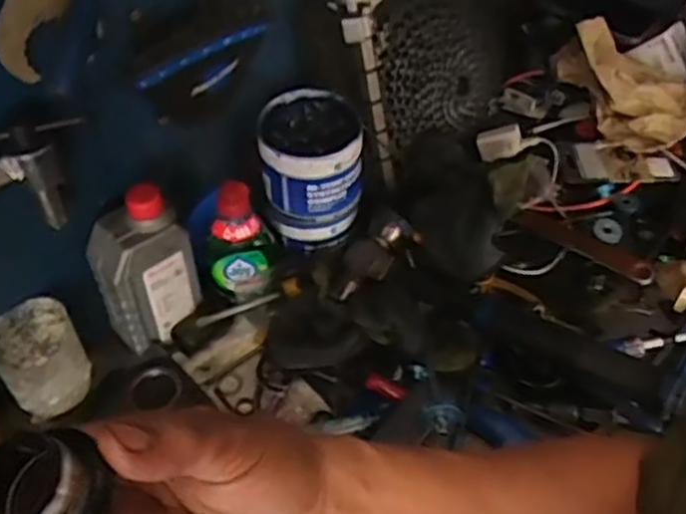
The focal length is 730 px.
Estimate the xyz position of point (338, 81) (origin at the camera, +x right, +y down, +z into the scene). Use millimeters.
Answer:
(-4, -172, 713)

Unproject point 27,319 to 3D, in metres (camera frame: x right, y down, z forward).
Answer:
(-0.282, 0.056, 0.671)

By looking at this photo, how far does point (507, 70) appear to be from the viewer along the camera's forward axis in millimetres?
913

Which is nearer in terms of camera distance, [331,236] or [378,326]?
[378,326]

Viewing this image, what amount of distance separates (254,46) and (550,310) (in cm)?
38.4

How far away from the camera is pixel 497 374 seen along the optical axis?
67.9 cm

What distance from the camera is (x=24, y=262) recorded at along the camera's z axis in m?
0.668

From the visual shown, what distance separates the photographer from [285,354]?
2.268ft

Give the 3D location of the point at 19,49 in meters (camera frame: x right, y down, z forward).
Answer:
(-0.230, -0.148, 0.533)

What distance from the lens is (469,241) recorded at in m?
0.726

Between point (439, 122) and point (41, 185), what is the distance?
418 millimetres

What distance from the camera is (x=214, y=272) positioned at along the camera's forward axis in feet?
2.405

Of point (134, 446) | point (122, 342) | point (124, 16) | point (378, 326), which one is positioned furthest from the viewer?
point (122, 342)

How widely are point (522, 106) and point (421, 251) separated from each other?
26.0cm

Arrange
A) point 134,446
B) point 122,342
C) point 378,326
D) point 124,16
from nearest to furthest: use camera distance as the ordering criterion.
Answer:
1. point 134,446
2. point 124,16
3. point 378,326
4. point 122,342

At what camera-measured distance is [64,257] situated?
2.219 ft

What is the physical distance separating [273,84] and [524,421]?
39.5 cm

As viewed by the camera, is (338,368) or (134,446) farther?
(338,368)

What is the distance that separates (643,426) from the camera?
61.8 centimetres

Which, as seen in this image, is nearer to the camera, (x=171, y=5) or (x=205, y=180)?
(x=171, y=5)

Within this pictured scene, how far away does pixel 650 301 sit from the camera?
758mm

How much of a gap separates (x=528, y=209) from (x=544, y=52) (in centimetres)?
26.2

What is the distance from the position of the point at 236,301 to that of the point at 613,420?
0.380 metres
